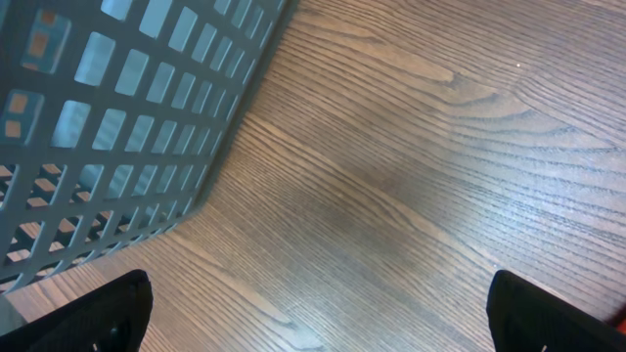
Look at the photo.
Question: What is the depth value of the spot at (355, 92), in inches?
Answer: 12.2 in

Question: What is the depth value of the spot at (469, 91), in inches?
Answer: 10.9 in

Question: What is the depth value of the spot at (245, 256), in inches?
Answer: 13.6 in

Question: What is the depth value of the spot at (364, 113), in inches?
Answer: 12.0 in

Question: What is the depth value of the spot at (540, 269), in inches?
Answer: 10.2 in

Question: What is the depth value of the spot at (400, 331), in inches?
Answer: 11.5 in

